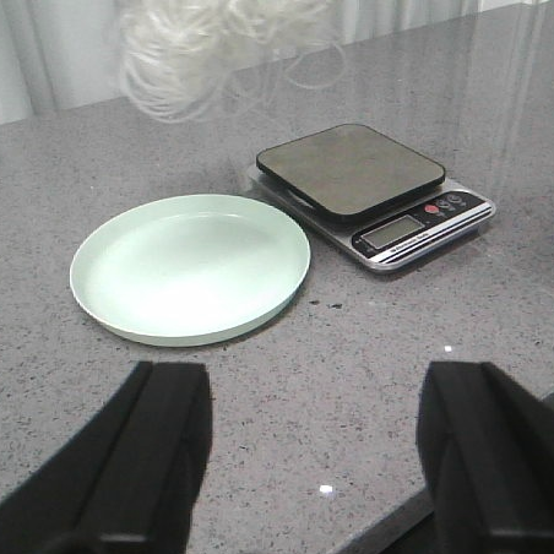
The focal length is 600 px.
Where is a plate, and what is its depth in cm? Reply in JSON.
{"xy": [195, 269], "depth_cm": 48.0}
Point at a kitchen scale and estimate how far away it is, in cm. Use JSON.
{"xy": [383, 202], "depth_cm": 50.6}
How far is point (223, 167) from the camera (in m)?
0.629
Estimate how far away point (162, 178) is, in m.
0.611
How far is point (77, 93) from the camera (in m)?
0.764
